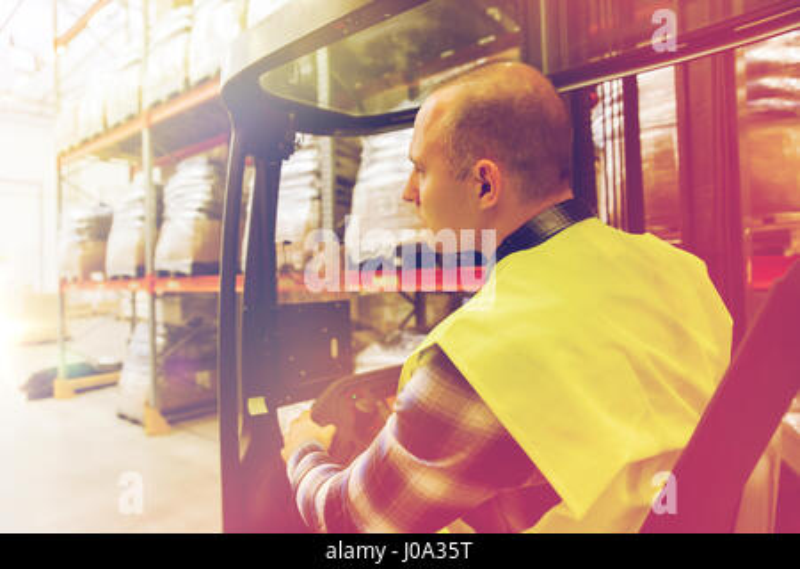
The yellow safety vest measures 51.4 cm across.
